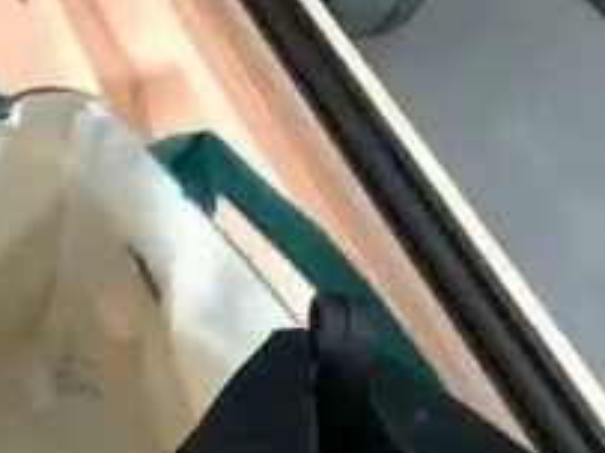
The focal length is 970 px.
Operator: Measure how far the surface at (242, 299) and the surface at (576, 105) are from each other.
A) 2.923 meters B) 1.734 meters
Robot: B
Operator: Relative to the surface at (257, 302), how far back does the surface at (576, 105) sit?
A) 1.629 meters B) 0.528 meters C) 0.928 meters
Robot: A
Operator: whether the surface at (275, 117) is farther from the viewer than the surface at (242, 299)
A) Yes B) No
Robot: A
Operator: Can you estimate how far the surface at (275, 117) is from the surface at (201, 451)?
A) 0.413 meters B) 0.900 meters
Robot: A
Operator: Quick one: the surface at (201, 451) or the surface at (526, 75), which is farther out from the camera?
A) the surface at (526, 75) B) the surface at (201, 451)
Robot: A
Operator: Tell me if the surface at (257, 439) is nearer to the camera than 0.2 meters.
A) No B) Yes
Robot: B
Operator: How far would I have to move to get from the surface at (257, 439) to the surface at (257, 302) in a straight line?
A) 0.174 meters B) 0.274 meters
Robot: A
